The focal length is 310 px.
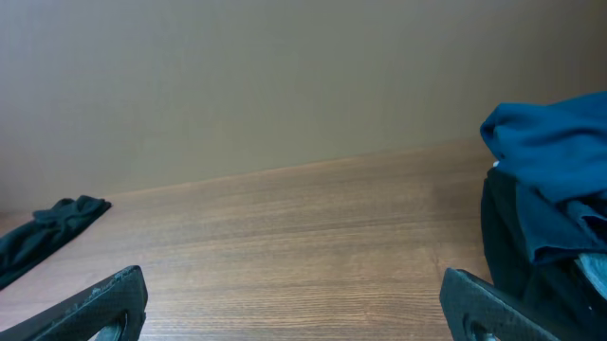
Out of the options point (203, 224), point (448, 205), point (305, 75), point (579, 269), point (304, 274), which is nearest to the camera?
point (579, 269)

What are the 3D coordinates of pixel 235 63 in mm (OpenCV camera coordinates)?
(-120, -195, 566)

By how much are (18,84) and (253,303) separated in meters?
0.702

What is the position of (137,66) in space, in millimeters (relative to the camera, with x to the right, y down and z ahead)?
(-316, -199, 591)

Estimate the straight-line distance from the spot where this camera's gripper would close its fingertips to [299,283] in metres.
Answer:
0.274

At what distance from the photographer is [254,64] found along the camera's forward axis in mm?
563

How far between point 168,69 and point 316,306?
0.506 m

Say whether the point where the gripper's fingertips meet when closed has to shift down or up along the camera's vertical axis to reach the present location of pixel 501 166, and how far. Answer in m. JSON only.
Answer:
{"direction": "up", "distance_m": 0.038}

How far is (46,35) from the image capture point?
0.583 meters

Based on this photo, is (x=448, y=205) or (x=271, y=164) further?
(x=271, y=164)

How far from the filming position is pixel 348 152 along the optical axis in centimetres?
62.3

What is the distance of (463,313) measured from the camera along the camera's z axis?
0.084 meters

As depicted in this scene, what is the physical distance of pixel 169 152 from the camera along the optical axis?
67.4 cm

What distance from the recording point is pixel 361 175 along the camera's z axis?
54.5 centimetres

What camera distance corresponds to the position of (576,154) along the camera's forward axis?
0.836 ft

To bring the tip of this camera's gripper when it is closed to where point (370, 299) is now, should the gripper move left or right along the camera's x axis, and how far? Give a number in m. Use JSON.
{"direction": "right", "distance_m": 0.071}

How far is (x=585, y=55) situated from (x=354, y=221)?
1.530ft

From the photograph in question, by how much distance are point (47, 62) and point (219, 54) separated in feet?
1.184

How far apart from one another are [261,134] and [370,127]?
217mm

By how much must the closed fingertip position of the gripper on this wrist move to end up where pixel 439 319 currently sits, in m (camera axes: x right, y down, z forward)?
(0.124, 0.100, 0.178)

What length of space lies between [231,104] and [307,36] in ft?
0.638

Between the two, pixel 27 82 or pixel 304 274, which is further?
pixel 27 82

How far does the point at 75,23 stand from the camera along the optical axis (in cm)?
56.6

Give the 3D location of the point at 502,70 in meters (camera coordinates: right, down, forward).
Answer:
(0.343, -0.169, 0.518)

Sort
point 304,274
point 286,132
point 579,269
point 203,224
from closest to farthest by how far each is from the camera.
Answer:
point 579,269 < point 304,274 < point 203,224 < point 286,132

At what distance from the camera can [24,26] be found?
582 millimetres

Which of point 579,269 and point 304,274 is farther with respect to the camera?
point 304,274
